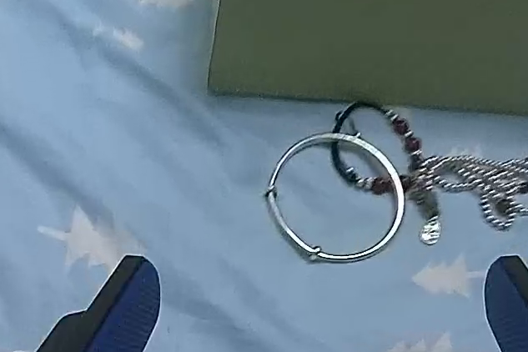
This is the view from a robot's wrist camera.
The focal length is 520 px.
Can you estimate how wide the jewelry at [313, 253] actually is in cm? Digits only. 7
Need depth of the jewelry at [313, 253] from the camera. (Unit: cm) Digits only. 22
